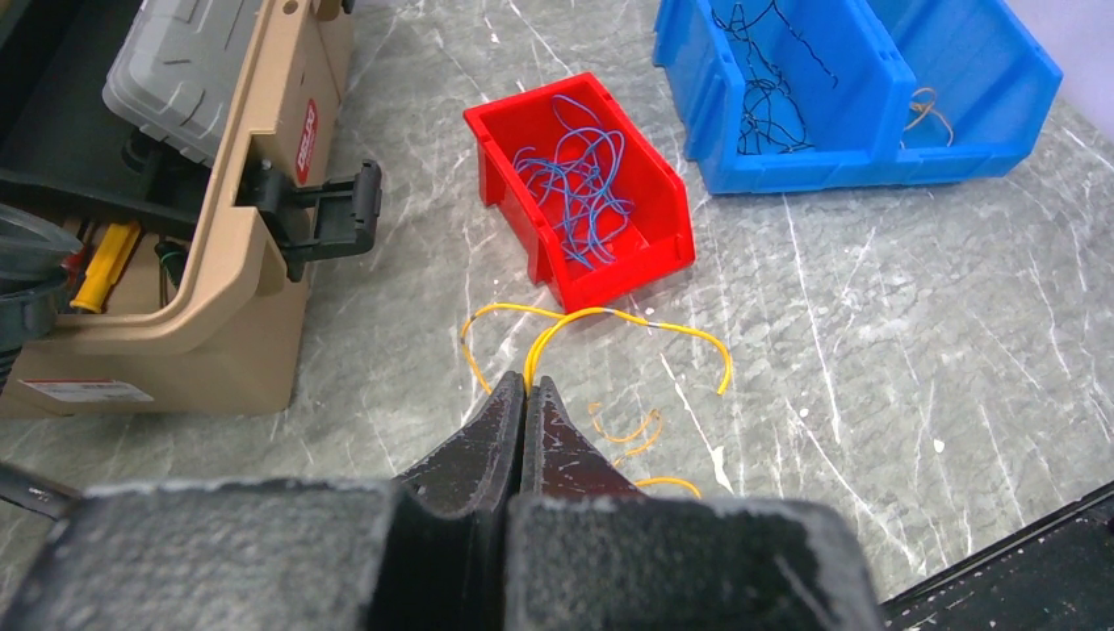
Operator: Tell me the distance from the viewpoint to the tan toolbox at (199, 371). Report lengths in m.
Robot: roughly 0.312 m
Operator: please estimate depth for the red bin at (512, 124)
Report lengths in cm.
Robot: roughly 47.0 cm
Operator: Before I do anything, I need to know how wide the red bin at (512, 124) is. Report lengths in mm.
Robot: roughly 133 mm
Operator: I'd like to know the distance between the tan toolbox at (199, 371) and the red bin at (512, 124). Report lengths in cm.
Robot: roughly 29.6 cm
